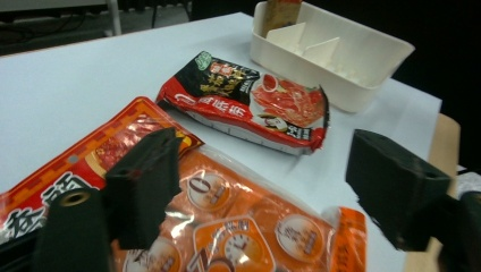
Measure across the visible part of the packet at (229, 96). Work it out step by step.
Physical size ≈ 19.2 cm
Edge pixels: (171, 78), (326, 127)
Size in pixels = √((326 − 171)² + (127 − 78)²) = 163 px
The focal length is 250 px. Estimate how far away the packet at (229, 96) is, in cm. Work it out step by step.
Distance from the camera = focal length × physical size / size in pixels = 250 × 19.2 / 163 = 29.4 cm
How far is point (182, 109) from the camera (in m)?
0.274
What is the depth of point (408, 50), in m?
0.378
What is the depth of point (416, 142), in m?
0.354
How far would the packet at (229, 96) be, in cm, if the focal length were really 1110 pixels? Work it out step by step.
Distance from the camera = focal length × physical size / size in pixels = 1110 × 19.2 / 163 = 130.7 cm
